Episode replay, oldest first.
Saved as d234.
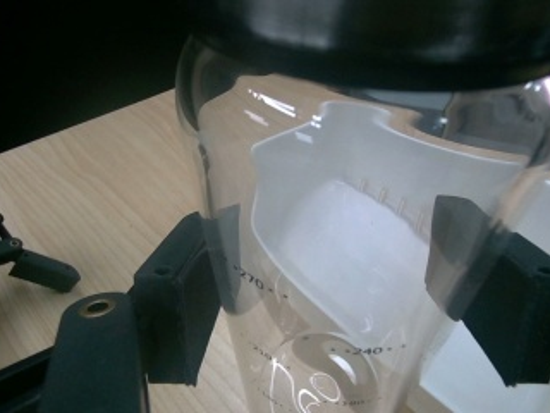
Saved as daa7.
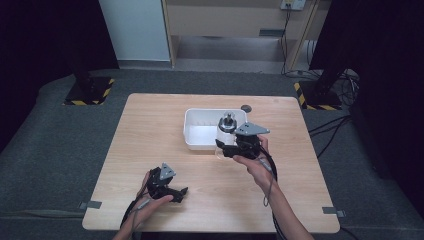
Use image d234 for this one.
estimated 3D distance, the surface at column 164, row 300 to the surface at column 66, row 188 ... 14.3 inches
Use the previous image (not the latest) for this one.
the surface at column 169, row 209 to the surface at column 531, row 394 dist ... 12.1 inches
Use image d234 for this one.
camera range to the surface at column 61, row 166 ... 16.1 inches
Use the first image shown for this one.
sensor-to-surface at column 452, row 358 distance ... 9.1 inches
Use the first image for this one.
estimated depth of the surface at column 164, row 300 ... 2.7 inches
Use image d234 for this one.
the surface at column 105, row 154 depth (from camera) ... 16.6 inches
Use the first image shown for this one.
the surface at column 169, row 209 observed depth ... 13.9 inches
